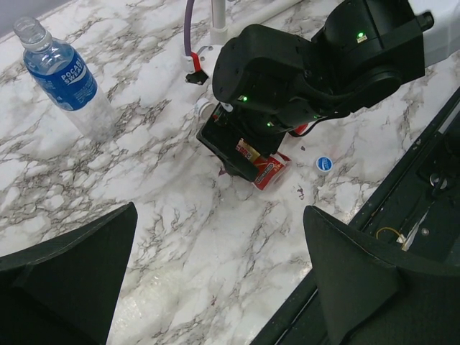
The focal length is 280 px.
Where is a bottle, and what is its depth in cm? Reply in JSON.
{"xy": [53, 62], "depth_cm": 33.0}
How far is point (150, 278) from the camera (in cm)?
41.3
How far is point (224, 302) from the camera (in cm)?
40.8
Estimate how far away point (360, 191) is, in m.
0.480
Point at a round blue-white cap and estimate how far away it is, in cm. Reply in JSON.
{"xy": [325, 164], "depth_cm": 47.9}
